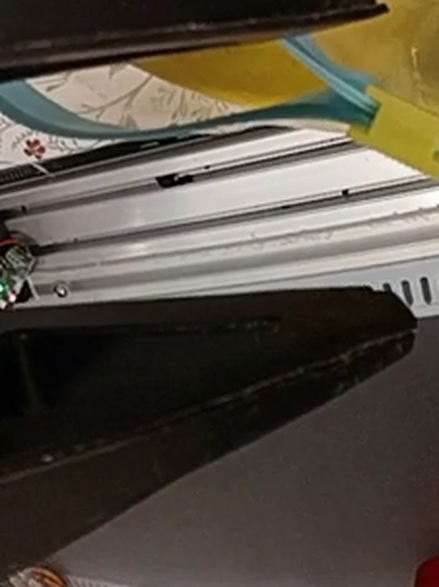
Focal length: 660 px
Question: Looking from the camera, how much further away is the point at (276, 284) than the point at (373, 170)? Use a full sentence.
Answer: The extra depth of the point at (276, 284) over the point at (373, 170) is 5.6 cm.

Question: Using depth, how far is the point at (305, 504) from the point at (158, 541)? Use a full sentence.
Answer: In the real scene, the point at (305, 504) and the point at (158, 541) are separated by 17.1 cm, point to point.

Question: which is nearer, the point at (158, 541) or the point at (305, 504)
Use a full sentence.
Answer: Comparing the point at (158, 541) and the point at (305, 504), the smaller distance from the camera belongs to the point at (305, 504).

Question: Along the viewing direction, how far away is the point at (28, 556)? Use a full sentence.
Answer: Looking through the camera, the point at (28, 556) is about 6.7 cm away.

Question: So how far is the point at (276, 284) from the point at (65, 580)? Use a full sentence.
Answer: Going straight from the point at (276, 284) to the point at (65, 580) covers 52.1 cm.

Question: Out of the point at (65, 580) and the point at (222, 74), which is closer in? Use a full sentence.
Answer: Of the point at (65, 580) and the point at (222, 74), the shallower in depth is the point at (222, 74).

